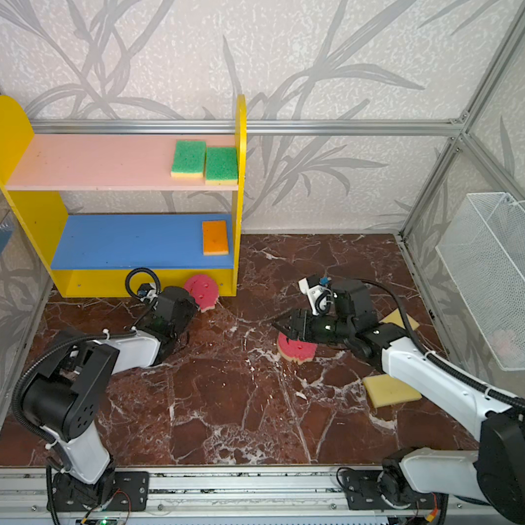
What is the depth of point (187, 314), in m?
0.88
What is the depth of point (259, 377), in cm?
91.5
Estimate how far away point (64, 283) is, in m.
1.06
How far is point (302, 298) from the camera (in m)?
1.07
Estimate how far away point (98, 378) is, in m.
0.49
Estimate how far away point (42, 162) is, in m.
0.81
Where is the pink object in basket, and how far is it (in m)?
(506, 345), 0.742 m
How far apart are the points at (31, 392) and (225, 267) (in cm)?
57.1
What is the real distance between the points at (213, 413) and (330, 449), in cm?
27.4
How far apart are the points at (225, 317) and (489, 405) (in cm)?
65.8
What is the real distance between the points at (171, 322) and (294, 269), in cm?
53.8
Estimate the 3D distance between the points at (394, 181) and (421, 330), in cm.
46.1
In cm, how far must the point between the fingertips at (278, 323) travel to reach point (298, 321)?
9.1
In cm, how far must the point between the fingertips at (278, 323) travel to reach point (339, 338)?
16.1
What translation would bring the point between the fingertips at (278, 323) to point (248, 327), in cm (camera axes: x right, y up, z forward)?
-5.5, -3.9, 16.9
